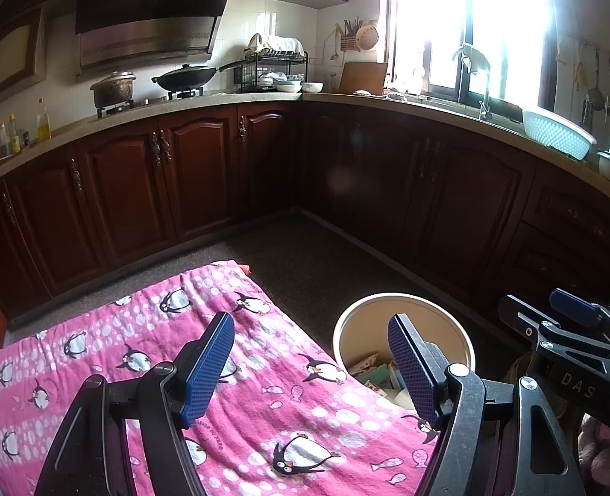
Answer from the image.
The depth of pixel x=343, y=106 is 116.9 centimetres.
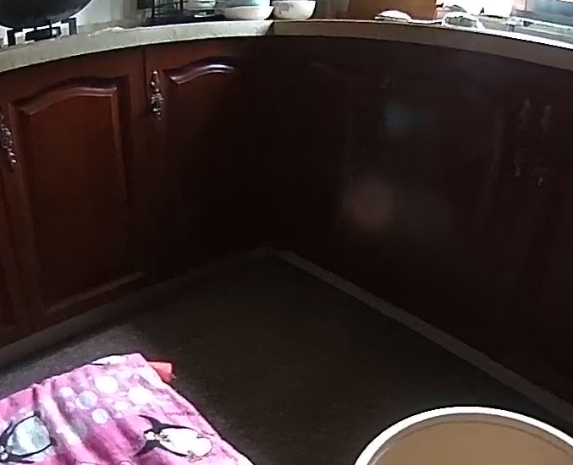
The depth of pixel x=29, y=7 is 120.5 centimetres.
